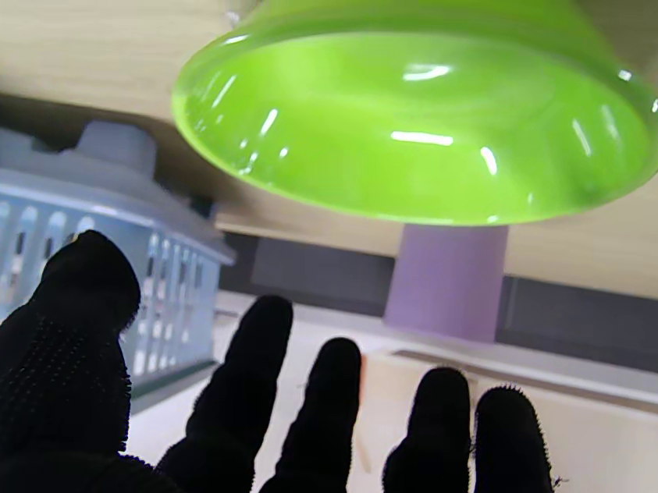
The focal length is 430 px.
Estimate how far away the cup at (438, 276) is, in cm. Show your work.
Real size ≈ 6.7 cm
Edge pixels: (394, 270), (501, 285)
Apparent size = √((501 - 394)² + (285 - 270)²) = 108 px
Distance from the camera = focal length × real size / apparent size = 430 × 6.7 / 108 = 26.7 cm
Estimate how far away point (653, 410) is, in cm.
51.7
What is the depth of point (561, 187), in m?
0.16
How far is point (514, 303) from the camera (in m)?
0.58
